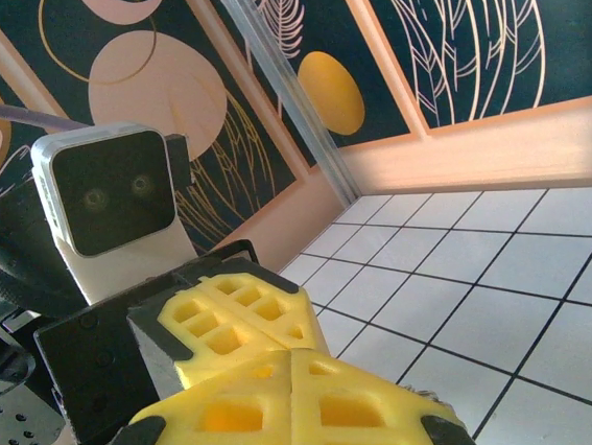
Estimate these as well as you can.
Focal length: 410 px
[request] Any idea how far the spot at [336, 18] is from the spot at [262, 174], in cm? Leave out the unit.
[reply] 33.0
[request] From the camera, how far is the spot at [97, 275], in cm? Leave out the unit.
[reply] 15.6
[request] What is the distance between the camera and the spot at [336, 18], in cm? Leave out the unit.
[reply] 69.0
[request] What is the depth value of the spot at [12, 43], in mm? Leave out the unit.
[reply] 634
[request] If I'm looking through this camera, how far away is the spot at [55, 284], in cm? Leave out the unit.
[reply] 20.1
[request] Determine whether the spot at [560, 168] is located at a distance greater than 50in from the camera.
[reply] no
